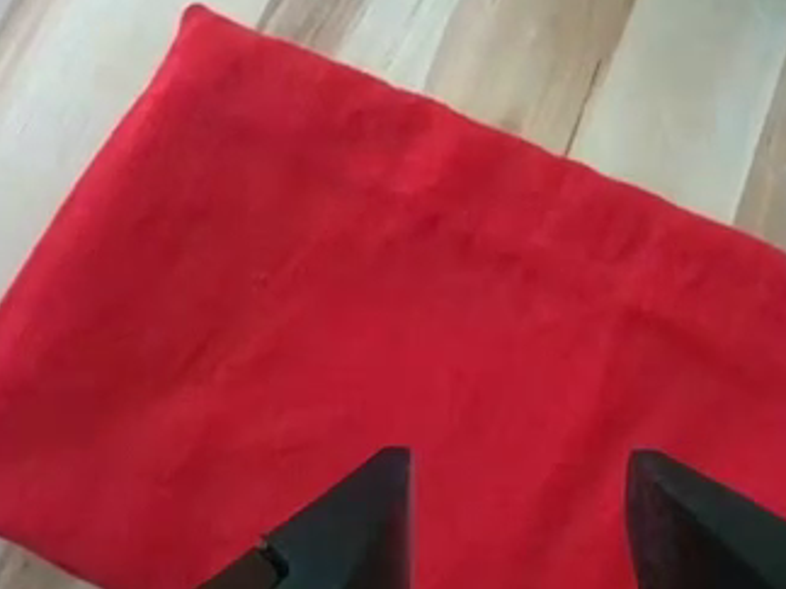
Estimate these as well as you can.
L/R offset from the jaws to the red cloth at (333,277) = 3.8 cm left
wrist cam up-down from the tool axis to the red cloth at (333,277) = 0.7 cm up
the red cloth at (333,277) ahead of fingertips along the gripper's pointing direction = 8.5 cm
